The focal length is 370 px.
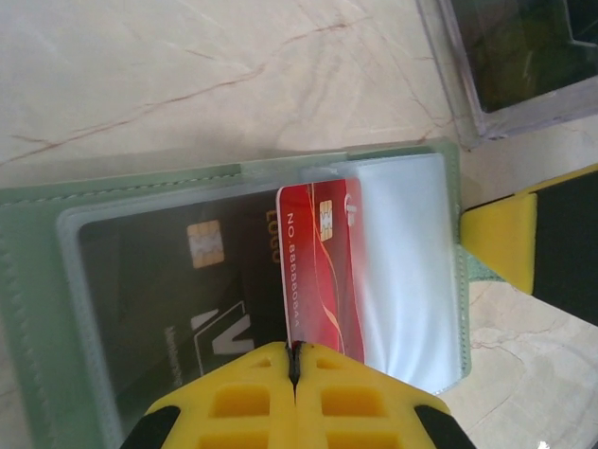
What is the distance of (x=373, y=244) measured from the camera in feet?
0.436

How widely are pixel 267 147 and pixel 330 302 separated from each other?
5.1 cm

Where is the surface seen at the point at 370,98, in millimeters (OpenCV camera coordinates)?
(26, -45, 134)

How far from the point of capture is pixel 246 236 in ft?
0.345

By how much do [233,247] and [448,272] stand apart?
0.332 feet

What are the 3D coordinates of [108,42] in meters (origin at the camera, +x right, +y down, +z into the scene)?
(-0.047, -0.045, 0.090)

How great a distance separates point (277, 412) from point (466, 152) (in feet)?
0.474

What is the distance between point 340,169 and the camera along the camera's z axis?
4.93 inches

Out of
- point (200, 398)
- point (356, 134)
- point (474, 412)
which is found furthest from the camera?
point (474, 412)

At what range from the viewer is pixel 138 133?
0.095 m

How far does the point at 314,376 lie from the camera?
72mm

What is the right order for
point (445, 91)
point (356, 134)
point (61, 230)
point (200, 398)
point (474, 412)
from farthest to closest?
point (474, 412)
point (445, 91)
point (356, 134)
point (61, 230)
point (200, 398)

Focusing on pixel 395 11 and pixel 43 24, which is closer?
pixel 43 24

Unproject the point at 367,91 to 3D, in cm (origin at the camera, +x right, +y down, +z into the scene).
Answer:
(2.5, -4.8, 13.3)

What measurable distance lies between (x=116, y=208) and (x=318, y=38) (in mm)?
82

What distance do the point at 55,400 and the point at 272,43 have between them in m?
0.112

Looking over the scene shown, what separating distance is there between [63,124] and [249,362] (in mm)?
70

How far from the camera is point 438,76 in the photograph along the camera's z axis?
152 millimetres

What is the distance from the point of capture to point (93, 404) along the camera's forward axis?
89mm

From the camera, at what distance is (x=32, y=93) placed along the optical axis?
83mm

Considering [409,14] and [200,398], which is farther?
[409,14]

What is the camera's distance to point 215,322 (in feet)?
0.331
